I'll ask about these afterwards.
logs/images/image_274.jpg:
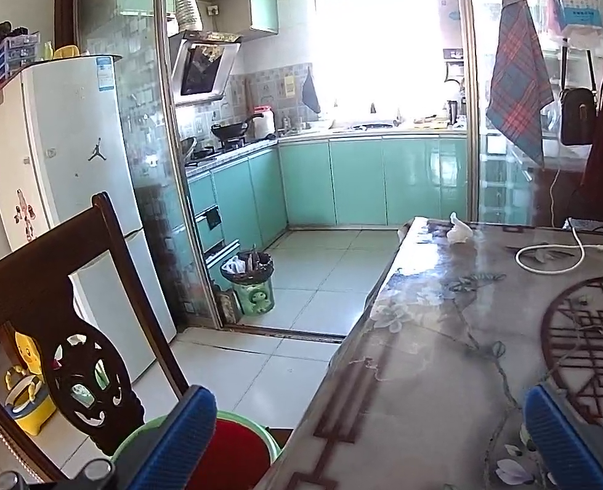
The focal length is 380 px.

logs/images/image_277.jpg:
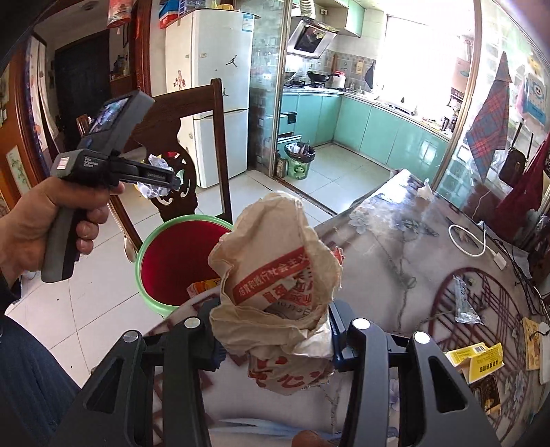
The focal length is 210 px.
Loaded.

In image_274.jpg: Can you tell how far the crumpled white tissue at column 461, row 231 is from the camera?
66 centimeters.
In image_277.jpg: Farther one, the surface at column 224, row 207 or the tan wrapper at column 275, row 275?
The surface at column 224, row 207.
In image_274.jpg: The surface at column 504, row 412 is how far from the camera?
29 centimeters.
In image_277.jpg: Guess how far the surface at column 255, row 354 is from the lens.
7 centimeters.
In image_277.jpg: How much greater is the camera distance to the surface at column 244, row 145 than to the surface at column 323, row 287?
163 centimeters.
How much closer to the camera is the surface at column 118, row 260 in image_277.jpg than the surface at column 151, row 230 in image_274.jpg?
80 centimeters.
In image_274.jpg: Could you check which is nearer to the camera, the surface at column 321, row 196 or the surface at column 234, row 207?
The surface at column 234, row 207.
